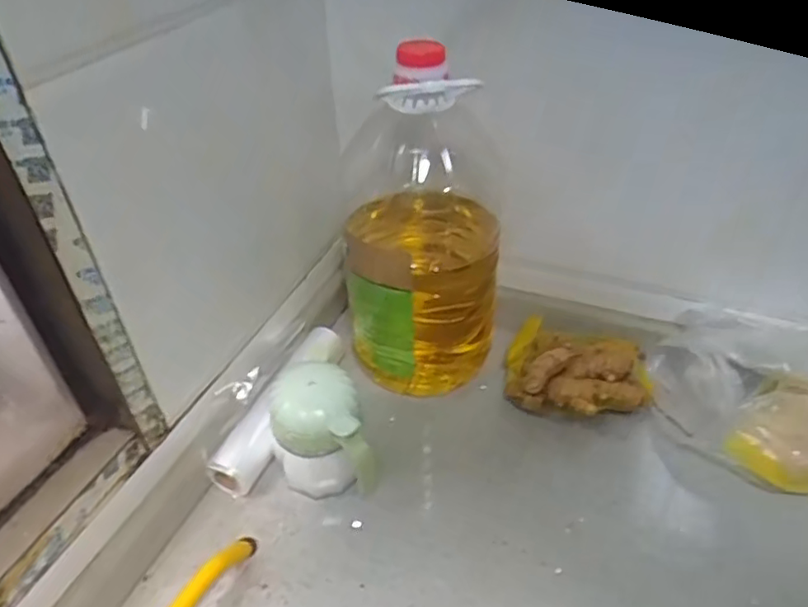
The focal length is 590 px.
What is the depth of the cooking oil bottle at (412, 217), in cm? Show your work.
Edge pixels: (421, 37), (421, 396)
True size ≈ 36.4 cm
Apparent size = 396 - 37 = 359 px
Distance from the camera = focal length * true size / apparent size = 590 * 36.4 / 359 = 59.8 cm
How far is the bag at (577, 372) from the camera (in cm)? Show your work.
Edge pixels: (505, 358), (650, 398)
True size ≈ 16.2 cm
Apparent size = sqrt((650 - 505)^2 + (398 - 358)^2) = 150 px
Distance from the camera = focal length * true size / apparent size = 590 * 16.2 / 150 = 63.7 cm
